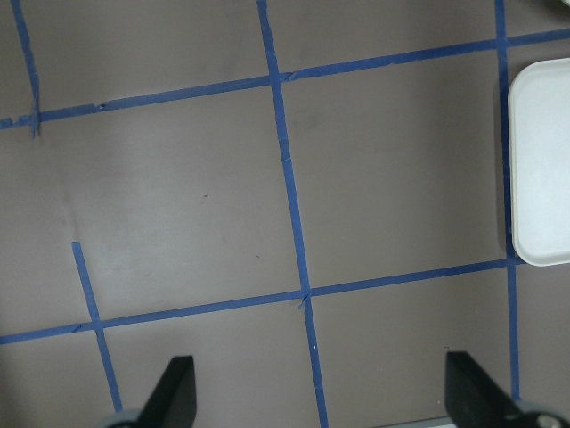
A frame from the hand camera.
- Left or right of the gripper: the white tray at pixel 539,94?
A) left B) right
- B)
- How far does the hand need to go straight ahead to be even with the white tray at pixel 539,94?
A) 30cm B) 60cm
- A)
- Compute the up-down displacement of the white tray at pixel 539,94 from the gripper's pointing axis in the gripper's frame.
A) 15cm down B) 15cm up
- B)
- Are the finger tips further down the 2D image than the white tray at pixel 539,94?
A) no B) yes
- B)
